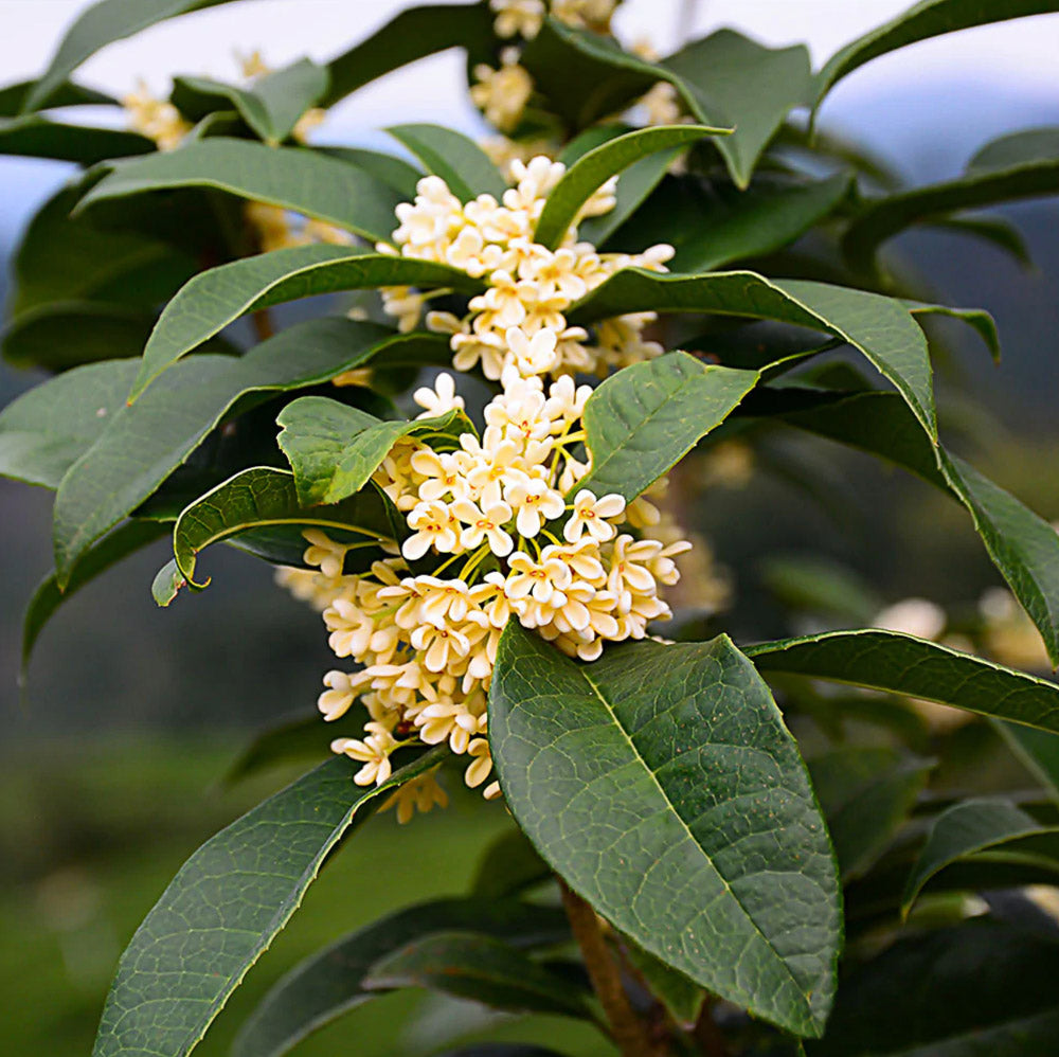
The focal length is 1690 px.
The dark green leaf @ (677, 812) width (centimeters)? 3.8 cm.
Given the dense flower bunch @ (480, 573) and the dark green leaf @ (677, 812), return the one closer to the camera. The dark green leaf.
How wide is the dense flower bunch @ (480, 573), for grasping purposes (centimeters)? 4.5 cm.
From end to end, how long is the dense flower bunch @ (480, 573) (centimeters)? 7.1 cm.
